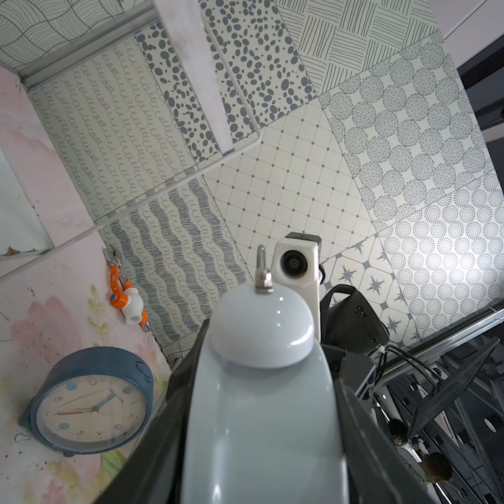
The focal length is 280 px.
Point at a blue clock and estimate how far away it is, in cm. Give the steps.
Pixel: (87, 412)
Endpoints: (63, 452), (126, 351)
Size in the image = √((126 - 63)² + (452 - 351)²) = 119 px
Real size ≈ 13.3 cm
Depth = focal length × real size / size in the image = 280 × 13.3 / 119 = 31.3 cm
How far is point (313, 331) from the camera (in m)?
0.095
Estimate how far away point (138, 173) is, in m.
0.710
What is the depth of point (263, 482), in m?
0.069
